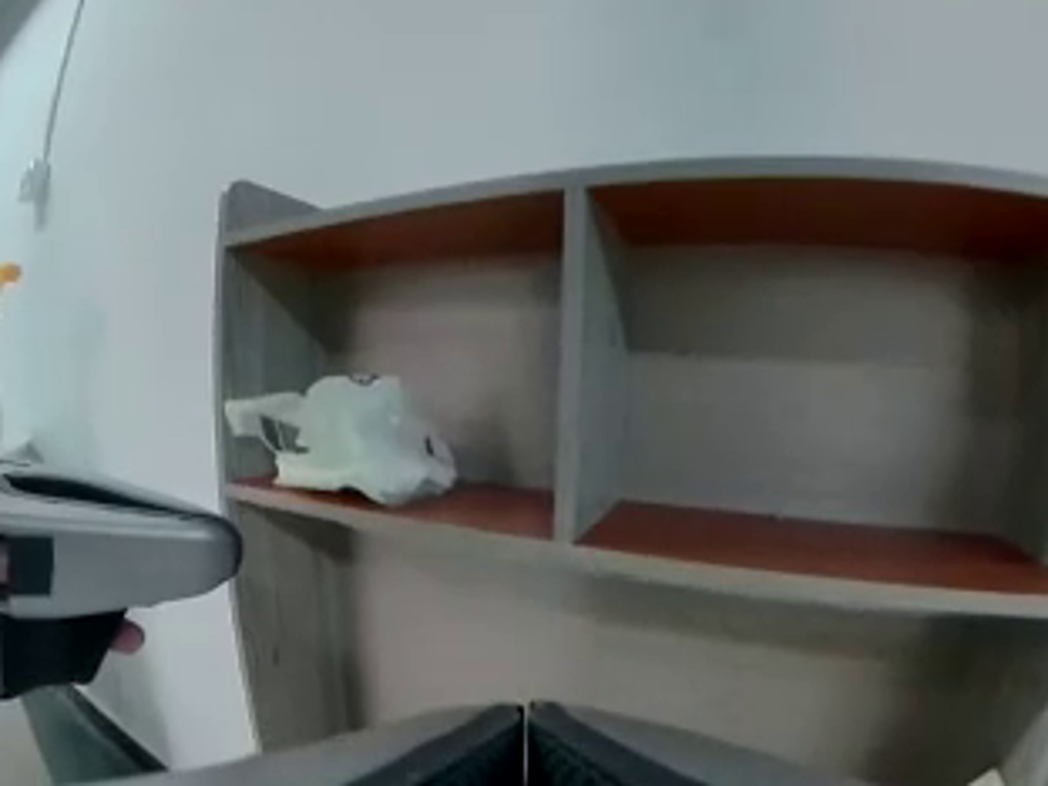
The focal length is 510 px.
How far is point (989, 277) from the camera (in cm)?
28.2
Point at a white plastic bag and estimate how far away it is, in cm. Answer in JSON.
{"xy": [351, 431], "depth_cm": 34.7}
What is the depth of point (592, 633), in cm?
43.3
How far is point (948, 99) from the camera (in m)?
0.272
